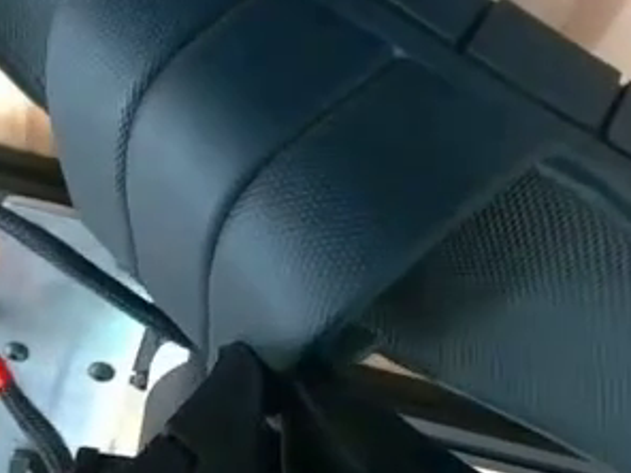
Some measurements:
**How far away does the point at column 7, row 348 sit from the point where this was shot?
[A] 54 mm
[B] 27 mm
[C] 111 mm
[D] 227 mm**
D

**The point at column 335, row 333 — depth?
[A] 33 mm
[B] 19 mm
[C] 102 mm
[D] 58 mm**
C

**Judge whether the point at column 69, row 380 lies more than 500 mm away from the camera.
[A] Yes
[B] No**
B

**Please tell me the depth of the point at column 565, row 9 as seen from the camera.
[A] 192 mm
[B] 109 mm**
A

